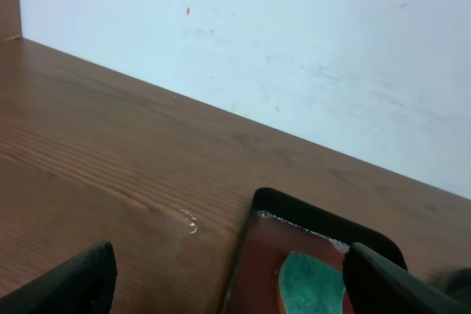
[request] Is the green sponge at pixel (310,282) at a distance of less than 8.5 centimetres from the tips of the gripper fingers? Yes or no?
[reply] No.
